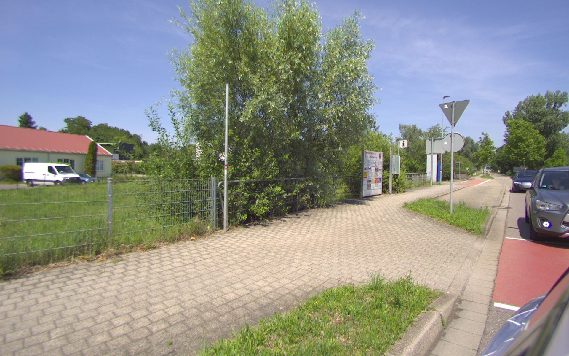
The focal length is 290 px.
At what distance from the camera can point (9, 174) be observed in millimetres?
32784

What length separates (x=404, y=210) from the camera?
9783 millimetres

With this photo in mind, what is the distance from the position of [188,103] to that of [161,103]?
0.91 metres

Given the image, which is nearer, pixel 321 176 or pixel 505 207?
pixel 321 176

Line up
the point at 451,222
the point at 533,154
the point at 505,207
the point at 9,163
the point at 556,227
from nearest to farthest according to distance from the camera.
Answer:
the point at 556,227, the point at 451,222, the point at 505,207, the point at 9,163, the point at 533,154

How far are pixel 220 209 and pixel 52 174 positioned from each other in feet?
94.3

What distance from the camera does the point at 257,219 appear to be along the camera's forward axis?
7.12 m

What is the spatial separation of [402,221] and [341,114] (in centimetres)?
353

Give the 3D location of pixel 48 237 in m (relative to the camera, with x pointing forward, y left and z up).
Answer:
(7.39, 5.84, -1.52)

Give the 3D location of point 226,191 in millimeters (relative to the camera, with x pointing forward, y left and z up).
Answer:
(7054, 1306, -381)

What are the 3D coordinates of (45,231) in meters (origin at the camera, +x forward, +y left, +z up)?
(9.12, 7.30, -1.69)

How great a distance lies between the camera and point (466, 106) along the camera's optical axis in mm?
8659

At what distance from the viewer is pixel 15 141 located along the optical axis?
120ft

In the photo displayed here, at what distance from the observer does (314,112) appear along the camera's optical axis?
9261 mm

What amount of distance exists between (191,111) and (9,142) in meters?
41.0

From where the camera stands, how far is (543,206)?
6.16 m

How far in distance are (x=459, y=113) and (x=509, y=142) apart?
90232 millimetres

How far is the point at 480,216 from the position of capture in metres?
8.10

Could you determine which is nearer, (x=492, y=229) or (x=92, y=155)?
(x=492, y=229)

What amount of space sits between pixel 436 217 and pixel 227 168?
21.2 feet

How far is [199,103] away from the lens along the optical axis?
750cm

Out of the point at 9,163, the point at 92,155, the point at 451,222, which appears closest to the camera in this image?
the point at 451,222
